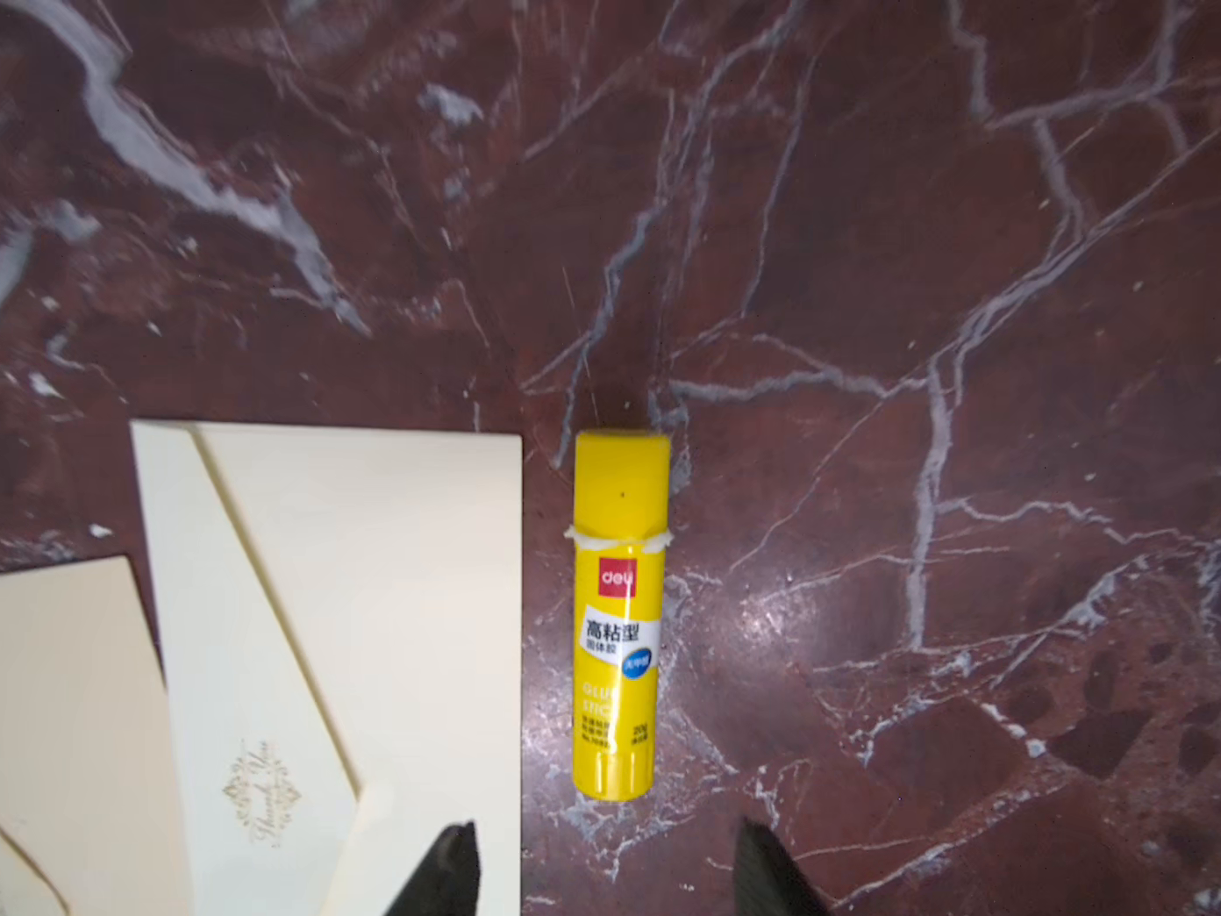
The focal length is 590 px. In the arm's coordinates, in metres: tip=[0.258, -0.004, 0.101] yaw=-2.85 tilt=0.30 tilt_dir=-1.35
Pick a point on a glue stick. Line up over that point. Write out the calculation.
Glue stick: at (617, 621)
Going straight down, the gripper lands at: (602, 670)
Gap right in the picture ≈ 0.004 m
Gap up in the picture ≈ 0.013 m
Picture right, in the arm's axes = (cos(yaw), sin(yaw)) = (cos(-2.85), sin(-2.85)) = (-0.958, -0.287)
Picture up, in the arm's axes = (-sin(yaw), cos(yaw)) = (0.287, -0.958)
Move = gap right × picture right + gap up × picture up = 0.004 × (-0.958, -0.287) + 0.013 × (0.287, -0.958) = (0.000, -0.014) m
New position = tip + move = (0.258, -0.004) + (0.000, -0.014) = (0.258, -0.018) m
Distance to move = √(0.000² + (-0.014)²) = 0.014 m
Lined up before the move (within 0.02 m)? 0.014 < 0.02, so yes
